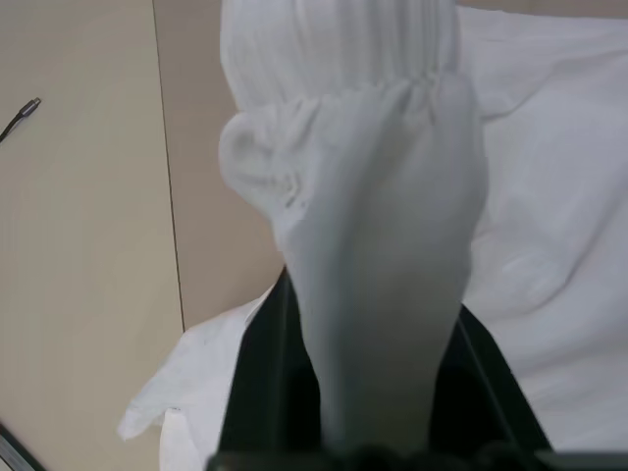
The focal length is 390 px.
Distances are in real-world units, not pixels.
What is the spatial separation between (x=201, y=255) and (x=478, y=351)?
246mm

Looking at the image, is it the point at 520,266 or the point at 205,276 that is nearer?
the point at 520,266

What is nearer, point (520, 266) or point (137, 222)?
point (520, 266)

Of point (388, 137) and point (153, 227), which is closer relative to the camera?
point (388, 137)

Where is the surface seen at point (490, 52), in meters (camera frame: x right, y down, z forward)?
(0.113, -0.116, 0.241)

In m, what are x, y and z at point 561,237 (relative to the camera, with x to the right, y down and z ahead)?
(0.133, 0.001, 0.202)

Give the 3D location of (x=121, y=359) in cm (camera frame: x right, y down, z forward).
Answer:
(-14.9, 9.7, 30.1)

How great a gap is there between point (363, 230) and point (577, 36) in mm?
237

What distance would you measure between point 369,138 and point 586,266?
0.178 metres

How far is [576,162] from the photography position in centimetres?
20.9

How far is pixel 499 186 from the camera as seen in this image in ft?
0.726

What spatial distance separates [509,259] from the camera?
0.210 meters

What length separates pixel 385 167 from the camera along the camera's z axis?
0.078 metres

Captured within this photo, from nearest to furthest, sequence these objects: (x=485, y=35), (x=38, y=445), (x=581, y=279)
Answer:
(x=581, y=279) < (x=485, y=35) < (x=38, y=445)

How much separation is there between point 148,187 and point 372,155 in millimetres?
303

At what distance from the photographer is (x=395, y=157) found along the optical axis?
0.078 metres

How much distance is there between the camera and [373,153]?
0.254ft

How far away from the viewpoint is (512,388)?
2.51 inches

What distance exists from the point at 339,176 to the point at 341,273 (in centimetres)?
1.9

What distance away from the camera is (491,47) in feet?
0.792

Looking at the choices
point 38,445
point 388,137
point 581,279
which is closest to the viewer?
point 388,137

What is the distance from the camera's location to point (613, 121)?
20.7 centimetres

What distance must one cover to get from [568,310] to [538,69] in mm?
143
